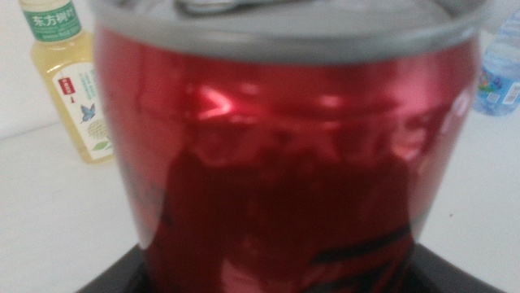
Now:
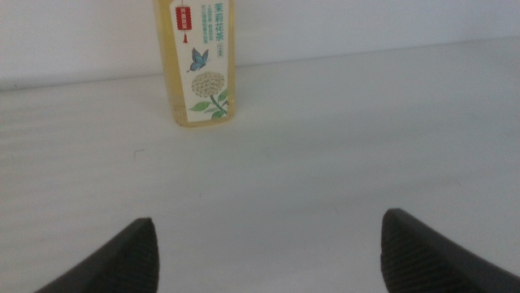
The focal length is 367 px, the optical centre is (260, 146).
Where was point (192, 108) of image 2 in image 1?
[94, 148]
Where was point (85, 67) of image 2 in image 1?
out of view
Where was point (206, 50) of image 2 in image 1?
[93, 104]
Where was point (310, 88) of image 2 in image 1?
hidden
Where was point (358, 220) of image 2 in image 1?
hidden
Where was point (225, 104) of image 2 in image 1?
hidden
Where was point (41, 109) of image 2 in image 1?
out of view
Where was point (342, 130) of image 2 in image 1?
hidden
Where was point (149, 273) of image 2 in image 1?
on the gripper
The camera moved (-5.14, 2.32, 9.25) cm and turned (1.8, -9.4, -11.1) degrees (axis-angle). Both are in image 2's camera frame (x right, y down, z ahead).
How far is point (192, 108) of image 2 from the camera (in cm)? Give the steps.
In image 1: (94, 148)
Lens distortion: small
Corrected for the turn = (94, 148) rotated by (-1.8, 9.4, 11.1) degrees = (163, 134)
Shift in x = 163 - 192 = -29 px
Pixels from centre = 163 - 260 = -97 px
Depth = (focal length * move right - pixels from centre * move ahead) / shift = (367 * (-5.14) - (-97) * 9.25) / (-29) = (-1886.38 - (-897.25)) / (-29) = -989.13 / (-29) = 34.1 cm
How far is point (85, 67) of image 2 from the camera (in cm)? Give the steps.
In image 1: out of view, so can't triangulate
Depth ~ 41.0 cm
